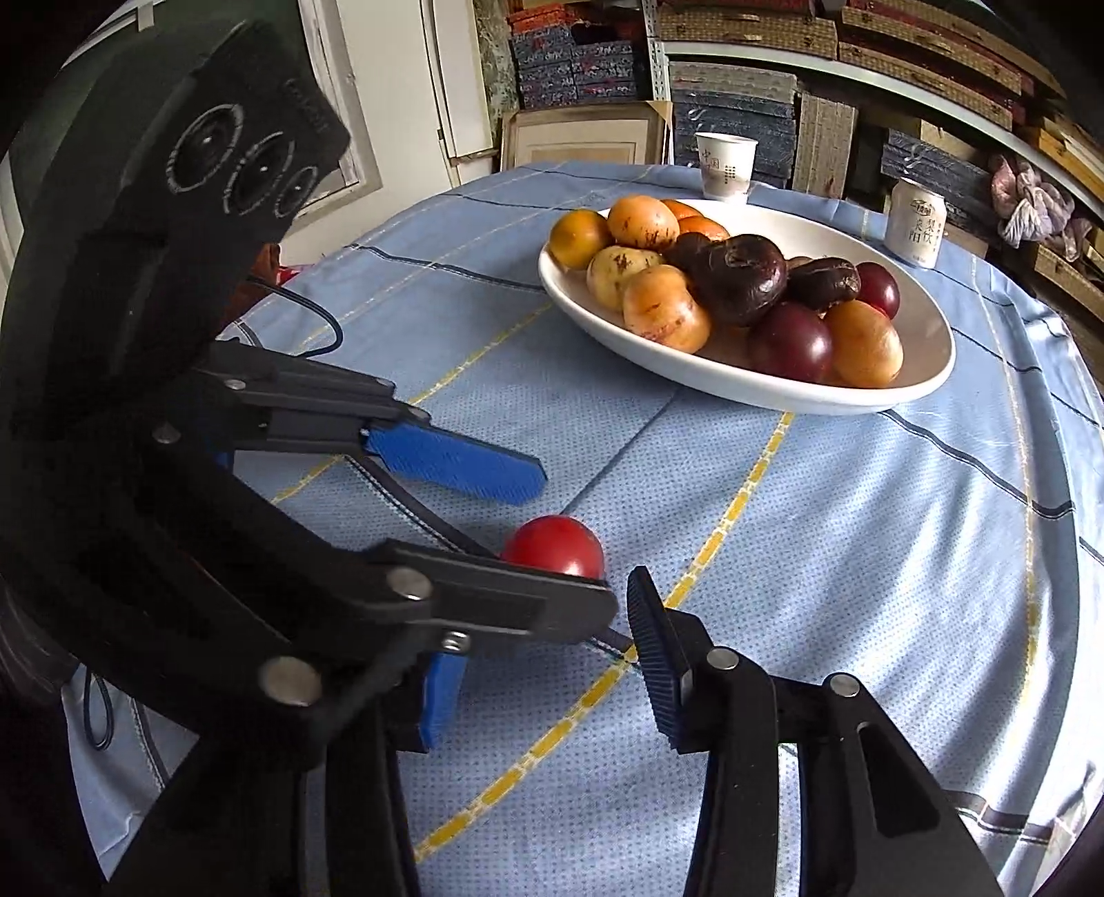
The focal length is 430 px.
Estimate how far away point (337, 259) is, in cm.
39.5
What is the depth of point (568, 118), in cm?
106.7
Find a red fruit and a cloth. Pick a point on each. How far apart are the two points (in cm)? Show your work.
Red fruit: pixel (553, 543), depth ≈ 11.6 cm
Cloth: pixel (550, 748), depth ≈ 10.1 cm
Offset in the image plane ≈ 5.8 cm
Depth offset = 11.6 − 10.1 = 1.5 cm
Straight-line distance = √(offset in the image plane² + depth offset²) = √(5.8² + 1.5²) = 6.0 cm
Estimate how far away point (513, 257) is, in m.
0.315
